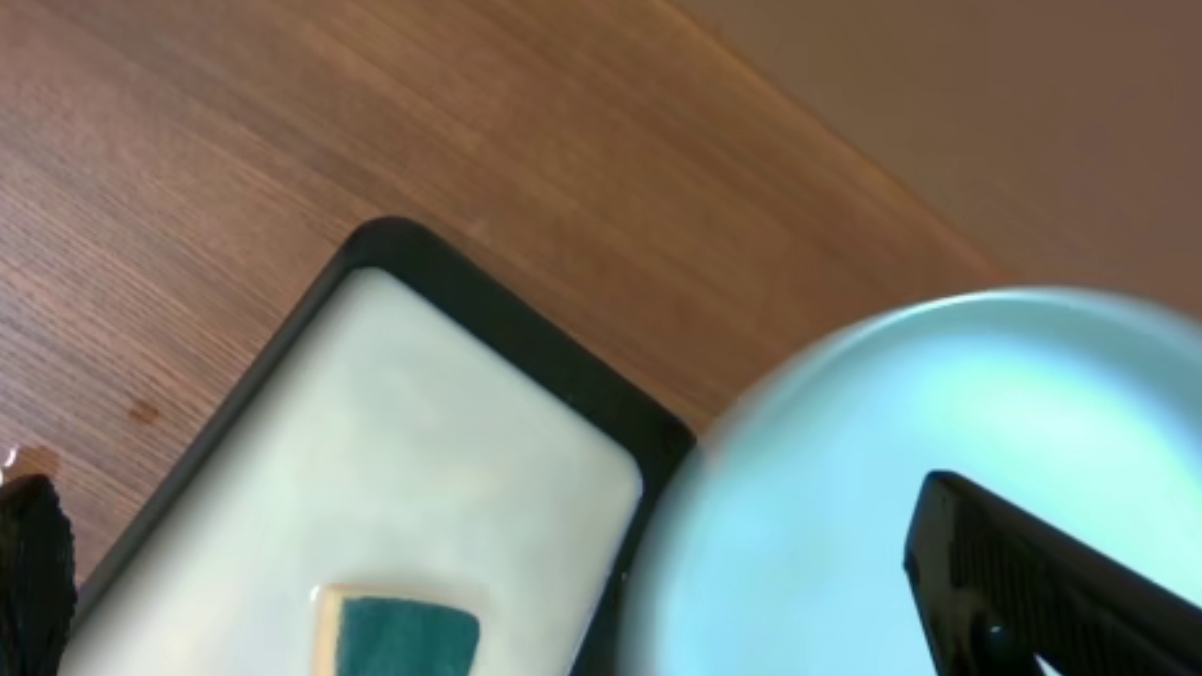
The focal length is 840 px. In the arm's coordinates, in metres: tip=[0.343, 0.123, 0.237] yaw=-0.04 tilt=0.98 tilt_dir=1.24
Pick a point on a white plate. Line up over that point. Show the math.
White plate: pixel (1063, 392)
Going straight down, the gripper lands at: (210, 597)
Gap right in the image ≈ 0.179 m
Gap up in the image ≈ 0.046 m
Image right, in the arm's axes = (cos(yaw), sin(yaw)) = (cos(-0.04), sin(-0.04)) = (0.999, -0.040)
Image up, in the arm's axes = (-sin(yaw), cos(yaw)) = (0.040, 0.999)
Move = gap right × image right + gap up × image up = 0.179 × (0.999, -0.040) + 0.046 × (0.040, 0.999) = (0.181, 0.039) m
Goal = tip + move = (0.343, 0.123) + (0.181, 0.039) = (0.524, 0.162) m
Distance to move = √(0.181² + 0.039²) = 0.185 m
Lined up before moving (within 0.02 m)? 0.185 ≥ 0.02, so no
